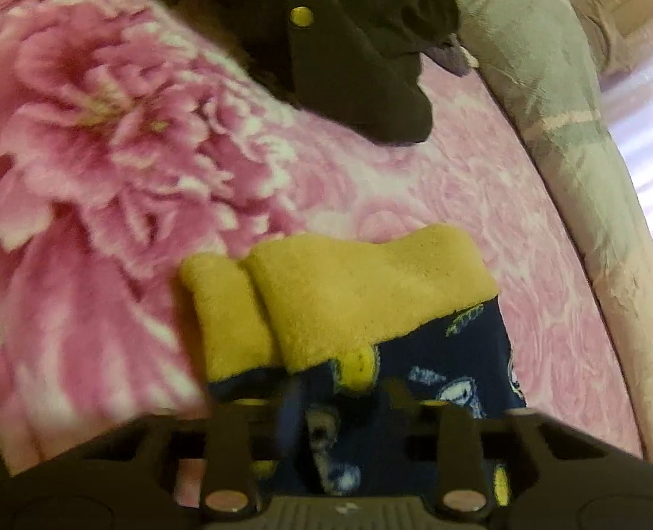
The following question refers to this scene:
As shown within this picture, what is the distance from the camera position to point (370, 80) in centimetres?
28.7

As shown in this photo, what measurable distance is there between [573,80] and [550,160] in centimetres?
20.3

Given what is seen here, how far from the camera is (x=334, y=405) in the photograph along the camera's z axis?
16.7cm

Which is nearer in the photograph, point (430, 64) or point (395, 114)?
point (395, 114)

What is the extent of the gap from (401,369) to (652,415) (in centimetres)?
66.9

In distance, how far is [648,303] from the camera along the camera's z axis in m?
0.548

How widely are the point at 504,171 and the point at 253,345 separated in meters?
0.455

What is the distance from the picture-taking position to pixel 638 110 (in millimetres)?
1302

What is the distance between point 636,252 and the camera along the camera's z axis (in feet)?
1.860

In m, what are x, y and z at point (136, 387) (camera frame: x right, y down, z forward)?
(-0.079, 0.049, 0.154)

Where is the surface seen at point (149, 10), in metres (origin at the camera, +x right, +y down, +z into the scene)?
(-0.124, -0.179, 0.229)

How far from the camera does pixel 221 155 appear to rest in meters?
0.225

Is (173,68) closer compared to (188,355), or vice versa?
(188,355)

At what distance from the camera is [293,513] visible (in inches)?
2.29

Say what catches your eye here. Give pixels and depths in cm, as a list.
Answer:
- yellow button [302,17]: 23.0 cm
- pink floral blanket [109,157]: 18.3 cm

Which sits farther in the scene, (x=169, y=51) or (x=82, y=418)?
(x=169, y=51)

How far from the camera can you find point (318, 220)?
25.2cm

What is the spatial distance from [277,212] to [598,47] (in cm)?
177.2
